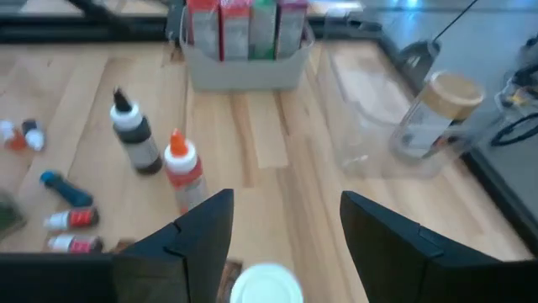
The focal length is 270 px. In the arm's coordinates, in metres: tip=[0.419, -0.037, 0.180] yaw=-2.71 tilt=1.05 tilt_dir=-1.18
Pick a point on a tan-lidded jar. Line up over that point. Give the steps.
Tan-lidded jar: at (433, 114)
Spot straight below the gripper: (274, 267)
Gap right in the picture ≈ 0.185 m
Gap up in the picture ≈ 0.175 m
Picture right, in the arm's axes = (cos(yaw), sin(yaw)) = (cos(-2.71), sin(-2.71)) = (-0.908, -0.418)
Picture up, in the arm's axes = (-sin(yaw), cos(yaw)) = (0.418, -0.908)
Move = gap right · picture right + gap up · picture up = 0.185 · (-0.908, -0.418) + 0.175 · (0.418, -0.908) = (-0.095, -0.236) m
New position = tip + move = (0.419, -0.037) + (-0.095, -0.236) = (0.324, -0.273) m
Distance to move = √((-0.095)² + (-0.236)²) = 0.254 m
Lined up to begin with (within 0.02 m)? 0.254 ≥ 0.02, so no
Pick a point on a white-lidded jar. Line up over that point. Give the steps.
White-lidded jar: at (266, 284)
Spot straight below the gripper: (274, 267)
Gap right in the picture ≈ -0.004 m
Gap up in the picture ≈ -0.011 m
Picture right, in the arm's axes = (cos(yaw), sin(yaw)) = (cos(-2.71), sin(-2.71)) = (-0.908, -0.418)
Picture up, in the arm's axes = (-sin(yaw), cos(yaw)) = (0.418, -0.908)
Move = gap right · picture right + gap up · picture up = -0.004 · (-0.908, -0.418) + (-0.011) · (0.418, -0.908) = (-0.001, 0.012) m
New position = tip + move = (0.419, -0.037) + (-0.001, 0.012) = (0.418, -0.025) m
Distance to move = √((-0.001)² + 0.012²) = 0.012 m
Lined up to begin with (within 0.02 m)? 0.012 < 0.02, so yes
